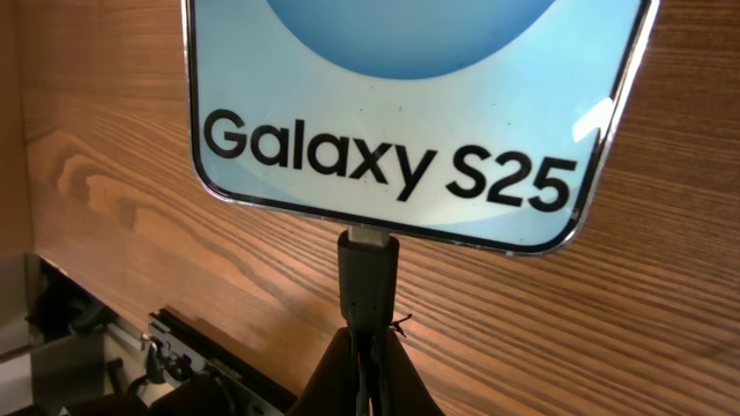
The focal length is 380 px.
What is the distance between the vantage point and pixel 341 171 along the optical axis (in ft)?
0.213

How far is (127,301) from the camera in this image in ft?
1.701

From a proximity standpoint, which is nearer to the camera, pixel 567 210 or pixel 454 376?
pixel 567 210

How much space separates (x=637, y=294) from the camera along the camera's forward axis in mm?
211

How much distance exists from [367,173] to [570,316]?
222 millimetres

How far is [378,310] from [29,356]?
2.982m

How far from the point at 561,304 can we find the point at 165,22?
45.1 cm

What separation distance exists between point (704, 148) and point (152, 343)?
0.536 meters

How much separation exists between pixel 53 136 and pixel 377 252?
0.694 m

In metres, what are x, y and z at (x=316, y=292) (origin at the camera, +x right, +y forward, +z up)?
(-0.045, 0.337, -0.077)

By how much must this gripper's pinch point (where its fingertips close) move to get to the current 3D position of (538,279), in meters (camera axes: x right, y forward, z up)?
(0.110, 0.143, -0.011)

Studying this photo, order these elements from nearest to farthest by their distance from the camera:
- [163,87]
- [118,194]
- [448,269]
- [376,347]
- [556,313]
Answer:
[376,347], [556,313], [448,269], [163,87], [118,194]

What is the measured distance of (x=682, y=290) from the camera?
200 millimetres

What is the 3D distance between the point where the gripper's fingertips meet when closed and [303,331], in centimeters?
27.6

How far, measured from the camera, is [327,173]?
0.065 metres

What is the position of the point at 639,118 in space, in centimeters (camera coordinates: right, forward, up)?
(14.7, 19.9, 4.8)

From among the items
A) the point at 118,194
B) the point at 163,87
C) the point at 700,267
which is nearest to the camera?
the point at 700,267

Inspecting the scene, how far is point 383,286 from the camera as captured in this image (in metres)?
0.082

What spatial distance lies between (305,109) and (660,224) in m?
0.221

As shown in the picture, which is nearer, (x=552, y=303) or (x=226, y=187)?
(x=226, y=187)

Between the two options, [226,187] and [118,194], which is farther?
[118,194]

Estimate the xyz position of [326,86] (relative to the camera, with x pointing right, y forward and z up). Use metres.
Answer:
(-0.006, 0.061, 0.020)

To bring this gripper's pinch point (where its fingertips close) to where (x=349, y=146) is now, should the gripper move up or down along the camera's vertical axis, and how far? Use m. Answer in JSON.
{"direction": "up", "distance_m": 0.045}

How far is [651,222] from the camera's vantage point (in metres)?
0.203

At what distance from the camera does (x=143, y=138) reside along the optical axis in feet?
1.455

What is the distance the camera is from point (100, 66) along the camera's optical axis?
0.471m

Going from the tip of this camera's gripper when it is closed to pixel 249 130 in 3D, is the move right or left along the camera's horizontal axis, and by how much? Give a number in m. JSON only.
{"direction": "left", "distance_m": 0.020}
